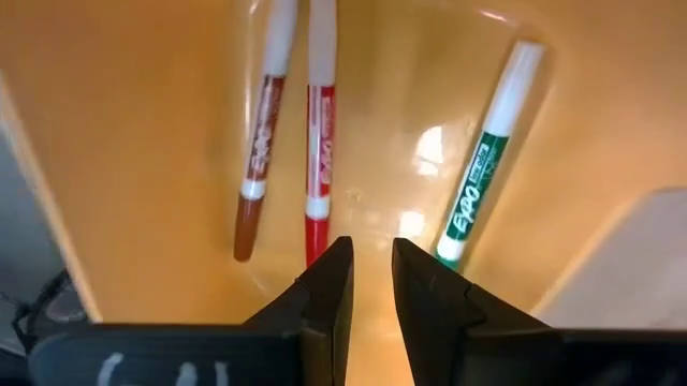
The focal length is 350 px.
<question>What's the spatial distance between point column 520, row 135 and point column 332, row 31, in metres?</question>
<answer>roughly 0.077 metres</answer>
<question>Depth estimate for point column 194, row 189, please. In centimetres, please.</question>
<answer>Maybe 14.1 centimetres.</answer>
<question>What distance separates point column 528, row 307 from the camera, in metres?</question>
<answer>Approximately 0.175 metres.</answer>
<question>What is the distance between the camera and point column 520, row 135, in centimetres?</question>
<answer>I'd say 12.7 centimetres.</answer>
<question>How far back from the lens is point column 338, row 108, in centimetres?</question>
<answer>Estimated at 13.7 centimetres.</answer>
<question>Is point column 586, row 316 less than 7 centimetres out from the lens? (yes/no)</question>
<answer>no</answer>
